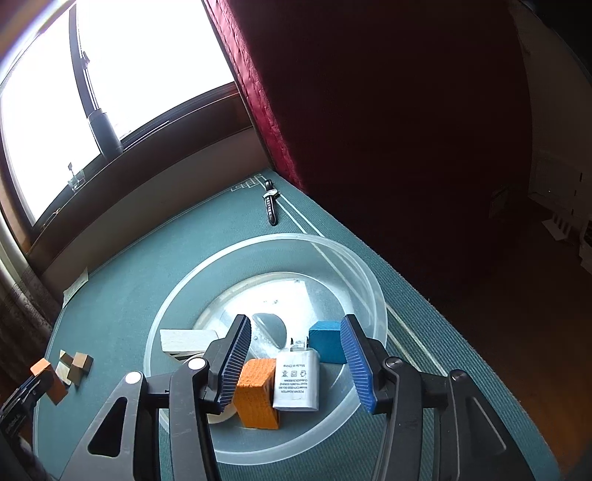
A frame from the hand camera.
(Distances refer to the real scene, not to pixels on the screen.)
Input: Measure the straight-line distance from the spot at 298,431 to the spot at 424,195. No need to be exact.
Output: 60 cm.
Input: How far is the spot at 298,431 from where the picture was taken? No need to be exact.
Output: 13 cm.
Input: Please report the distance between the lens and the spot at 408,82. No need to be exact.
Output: 35 cm.
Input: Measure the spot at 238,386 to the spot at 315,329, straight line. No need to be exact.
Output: 7 cm.
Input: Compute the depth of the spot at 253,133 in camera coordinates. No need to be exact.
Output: 56 cm.
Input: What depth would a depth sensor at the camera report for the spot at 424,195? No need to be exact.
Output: 52 cm.
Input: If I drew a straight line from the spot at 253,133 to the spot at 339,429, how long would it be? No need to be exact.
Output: 66 cm.
